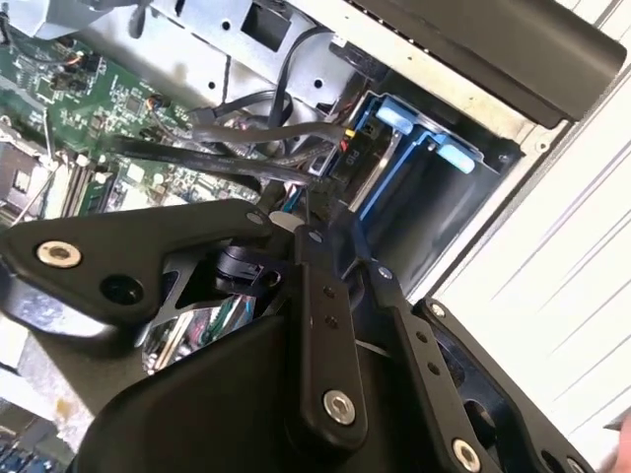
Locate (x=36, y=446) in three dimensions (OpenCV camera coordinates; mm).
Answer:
(-239, 182, 333)

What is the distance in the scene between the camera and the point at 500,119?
147 millimetres

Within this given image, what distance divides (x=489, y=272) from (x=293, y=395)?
325 millimetres

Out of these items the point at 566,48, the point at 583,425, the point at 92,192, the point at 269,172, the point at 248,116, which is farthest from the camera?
the point at 583,425

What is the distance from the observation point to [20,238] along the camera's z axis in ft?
0.21

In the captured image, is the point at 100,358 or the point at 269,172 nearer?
the point at 100,358

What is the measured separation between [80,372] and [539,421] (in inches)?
3.67

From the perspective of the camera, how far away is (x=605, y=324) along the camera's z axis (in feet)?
1.14

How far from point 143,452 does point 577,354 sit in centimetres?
41.9

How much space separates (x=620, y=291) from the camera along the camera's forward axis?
0.34 metres

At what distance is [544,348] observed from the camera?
364 mm

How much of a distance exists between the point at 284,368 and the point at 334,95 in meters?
0.18

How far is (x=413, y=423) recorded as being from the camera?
0.233 feet

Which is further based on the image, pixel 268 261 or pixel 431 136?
pixel 431 136

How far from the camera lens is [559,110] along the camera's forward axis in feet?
0.47

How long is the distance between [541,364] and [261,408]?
15.40 inches

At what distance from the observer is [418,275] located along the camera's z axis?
0.665 ft

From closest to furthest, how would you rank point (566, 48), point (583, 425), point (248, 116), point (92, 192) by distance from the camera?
point (566, 48) → point (248, 116) → point (92, 192) → point (583, 425)

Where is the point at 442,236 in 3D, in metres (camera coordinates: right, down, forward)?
(0.066, 0.000, 0.202)

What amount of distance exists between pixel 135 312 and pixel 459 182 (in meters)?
0.20

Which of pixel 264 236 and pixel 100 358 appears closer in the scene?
pixel 100 358

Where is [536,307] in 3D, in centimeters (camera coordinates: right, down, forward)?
(20.2, 6.6, 35.2)

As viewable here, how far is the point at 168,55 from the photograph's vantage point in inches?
12.46
